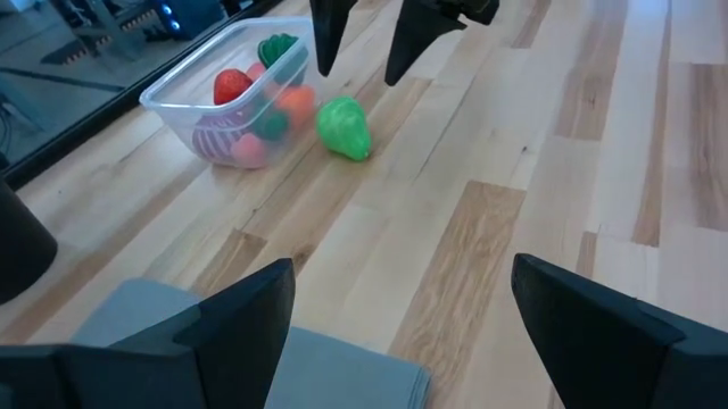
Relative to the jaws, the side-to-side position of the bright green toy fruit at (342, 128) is 3 centimeters left.
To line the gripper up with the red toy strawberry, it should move 15 centimeters left and 5 centimeters up.
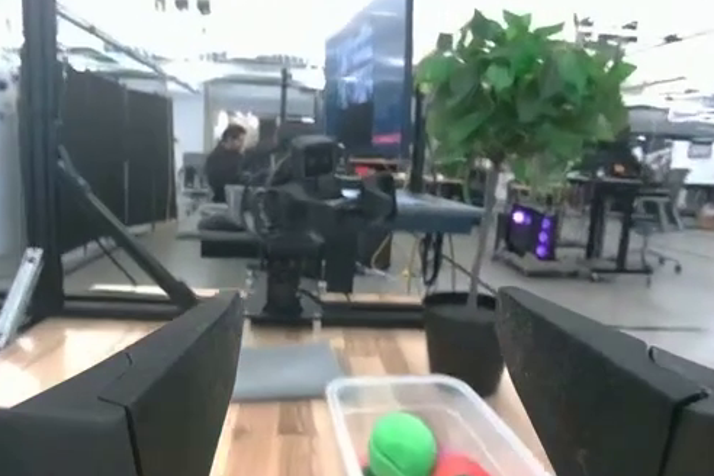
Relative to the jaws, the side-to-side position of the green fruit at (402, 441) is 4 centimeters right.
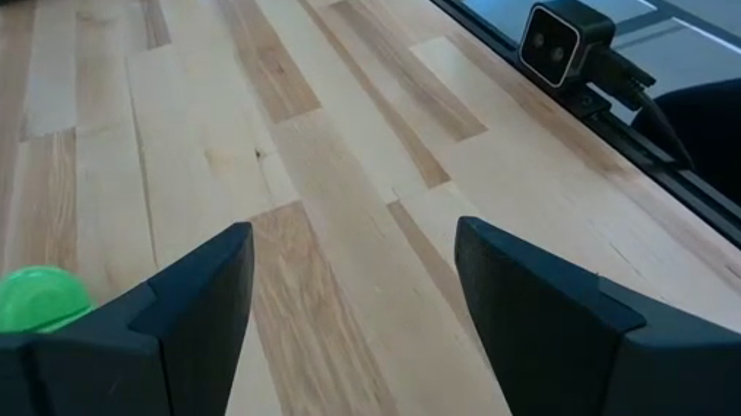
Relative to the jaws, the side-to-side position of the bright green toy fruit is 13 centimeters left.
